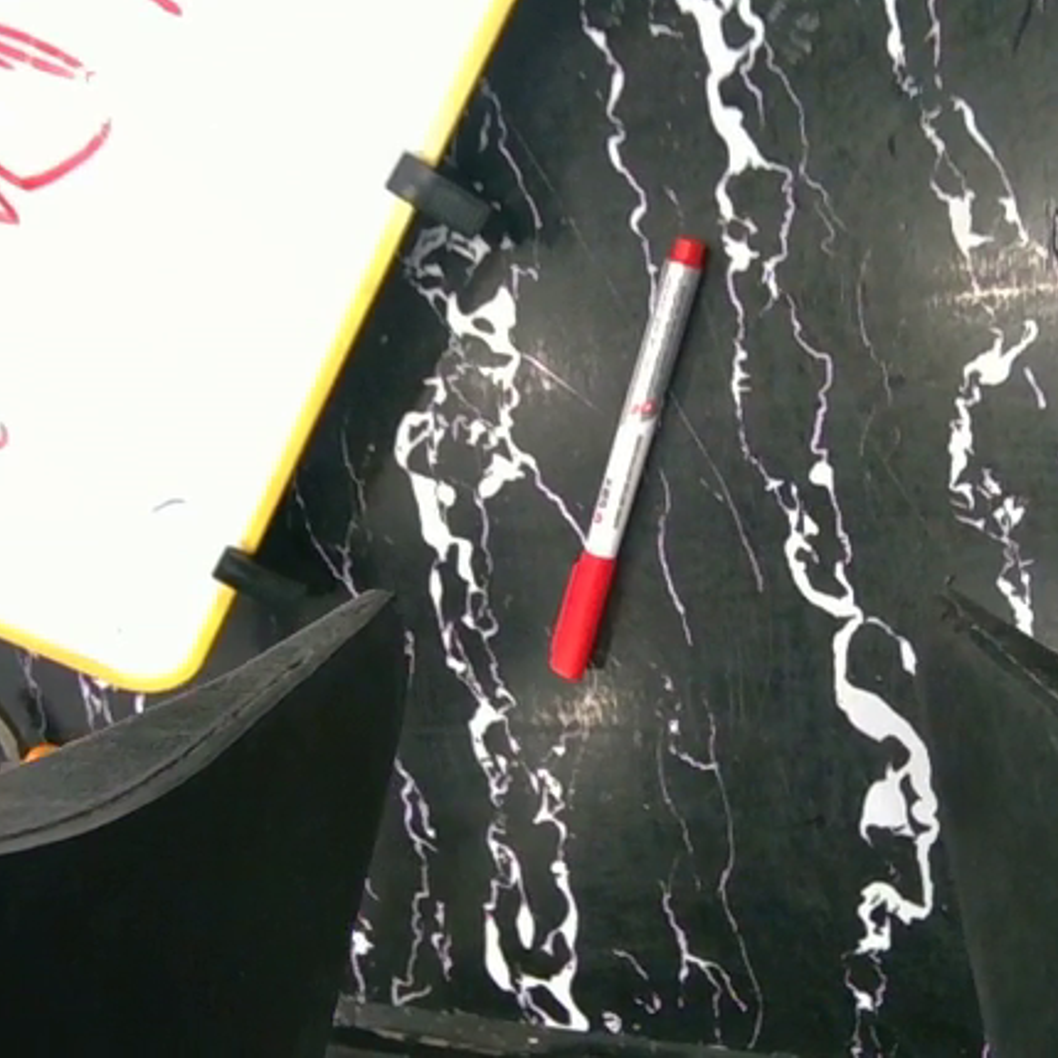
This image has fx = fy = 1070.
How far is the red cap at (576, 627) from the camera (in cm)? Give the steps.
Actual size ~ 4.1 cm
Edges: (563, 676), (596, 555)
Apparent size = sqrt((596 - 563)**2 + (676 - 555)**2) = 125 px
Depth = focal length * actual size / apparent size = 1070 * 4.1 / 125 = 35.1 cm
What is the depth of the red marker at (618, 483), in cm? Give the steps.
Actual size ~ 14.1 cm
Edges: (563, 676), (689, 240)
Apparent size = sqrt((689 - 563)**2 + (676 - 240)**2) = 454 px
Depth = focal length * actual size / apparent size = 1070 * 14.1 / 454 = 33.2 cm
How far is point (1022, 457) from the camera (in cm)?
28.4
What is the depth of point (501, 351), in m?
0.355
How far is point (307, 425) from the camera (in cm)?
36.0
